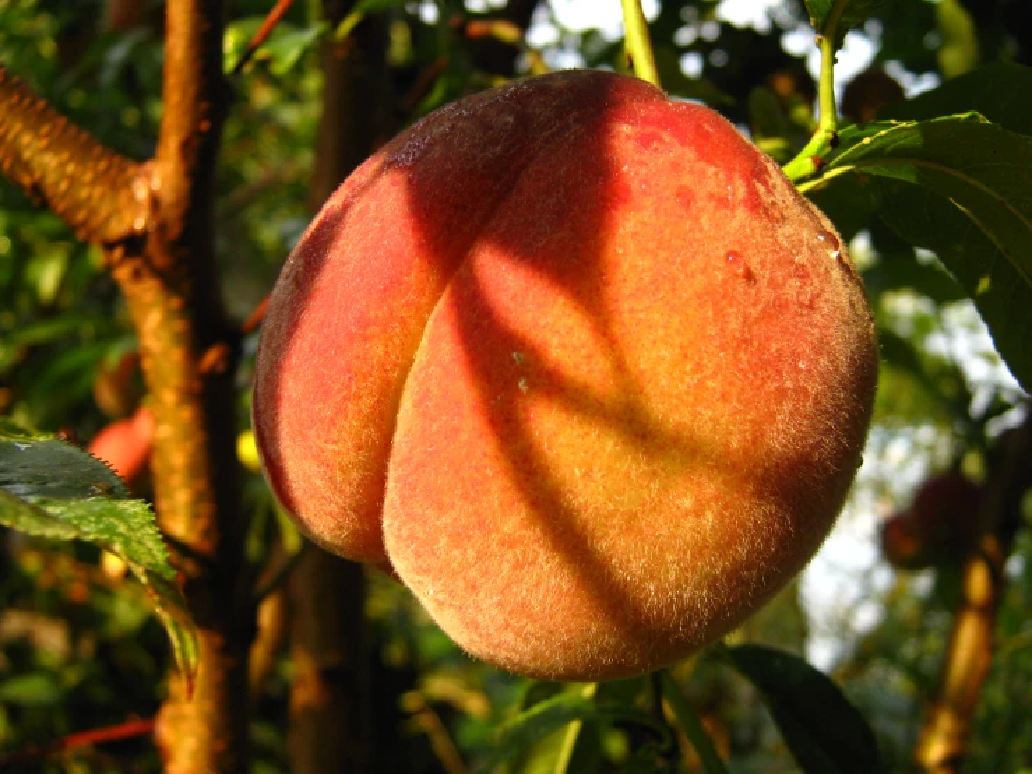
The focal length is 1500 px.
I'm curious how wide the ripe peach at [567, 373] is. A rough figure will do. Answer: 7 centimeters
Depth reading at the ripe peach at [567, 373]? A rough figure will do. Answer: 16 centimeters
